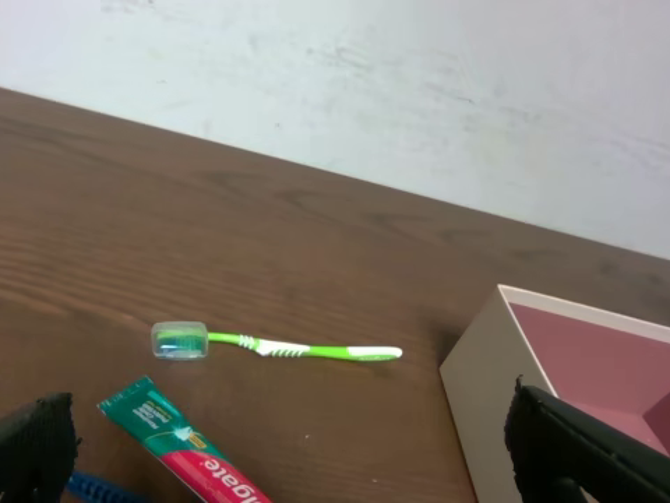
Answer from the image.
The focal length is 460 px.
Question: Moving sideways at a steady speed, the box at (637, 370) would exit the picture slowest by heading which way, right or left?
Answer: Left.

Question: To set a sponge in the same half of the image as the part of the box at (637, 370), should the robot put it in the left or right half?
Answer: Right.

